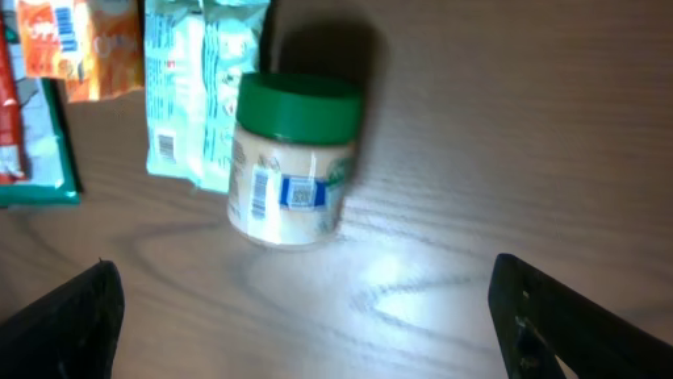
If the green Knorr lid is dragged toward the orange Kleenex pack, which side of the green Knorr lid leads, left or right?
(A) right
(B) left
(B) left
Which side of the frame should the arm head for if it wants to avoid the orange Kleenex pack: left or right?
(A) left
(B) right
(B) right
